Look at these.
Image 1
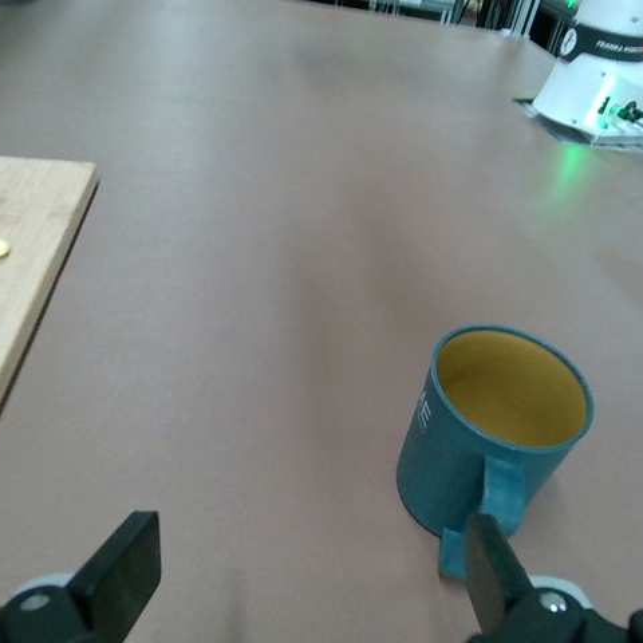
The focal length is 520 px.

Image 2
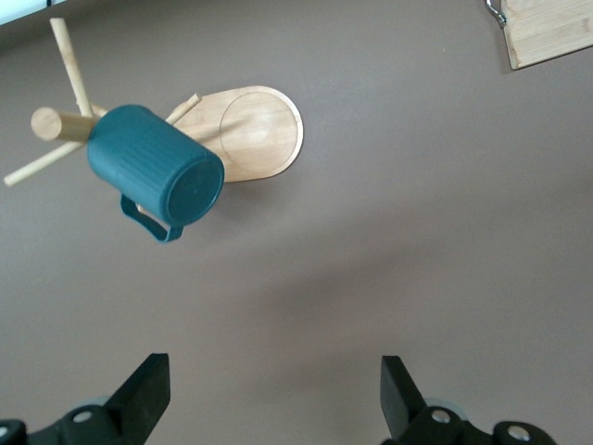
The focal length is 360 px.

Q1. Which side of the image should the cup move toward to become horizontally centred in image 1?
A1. Left.

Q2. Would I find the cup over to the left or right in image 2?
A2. Left.

